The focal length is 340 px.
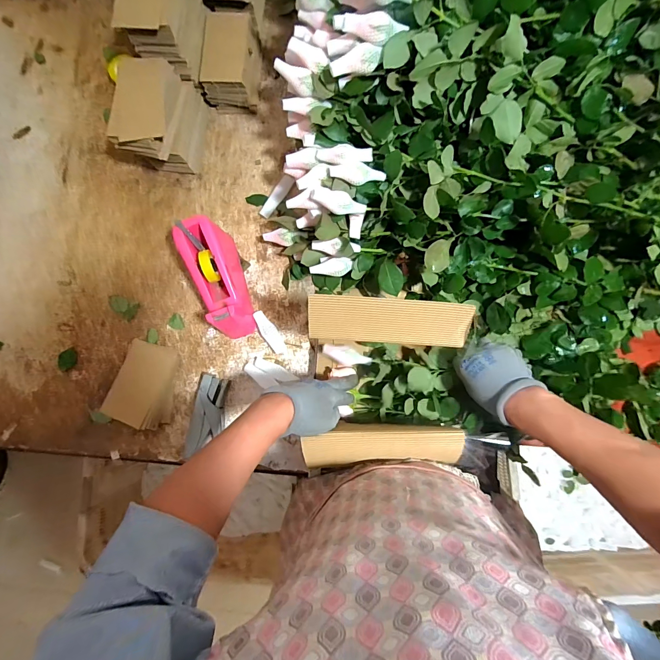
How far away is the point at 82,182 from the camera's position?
689mm

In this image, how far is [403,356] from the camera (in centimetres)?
58.9

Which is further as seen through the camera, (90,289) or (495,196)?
(90,289)

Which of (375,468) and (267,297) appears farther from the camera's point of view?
(267,297)

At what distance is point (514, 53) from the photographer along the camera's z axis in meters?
0.414

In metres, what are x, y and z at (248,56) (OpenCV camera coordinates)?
(-0.152, -0.508, 0.624)

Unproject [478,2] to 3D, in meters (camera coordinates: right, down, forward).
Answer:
(0.186, -0.410, 0.422)

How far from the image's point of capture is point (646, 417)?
1.915ft

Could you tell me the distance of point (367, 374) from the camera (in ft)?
1.946

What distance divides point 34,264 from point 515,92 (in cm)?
88.8

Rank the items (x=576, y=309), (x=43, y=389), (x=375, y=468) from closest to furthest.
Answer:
(x=375, y=468) → (x=576, y=309) → (x=43, y=389)

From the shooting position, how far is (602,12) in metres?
0.446

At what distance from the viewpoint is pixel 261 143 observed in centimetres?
67.9

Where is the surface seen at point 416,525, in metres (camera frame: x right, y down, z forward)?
(0.076, 0.171, 0.294)

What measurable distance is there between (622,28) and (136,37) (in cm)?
71.8

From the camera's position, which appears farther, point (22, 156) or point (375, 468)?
point (22, 156)

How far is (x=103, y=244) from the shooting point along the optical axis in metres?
0.668

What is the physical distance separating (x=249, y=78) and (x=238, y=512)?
1.262 metres

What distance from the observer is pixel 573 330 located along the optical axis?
61.5cm

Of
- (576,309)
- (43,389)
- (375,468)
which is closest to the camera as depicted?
(375,468)

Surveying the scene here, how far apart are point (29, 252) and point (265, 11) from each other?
69.0 centimetres

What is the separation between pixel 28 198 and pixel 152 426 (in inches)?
21.14

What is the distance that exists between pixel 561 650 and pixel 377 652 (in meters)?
0.100
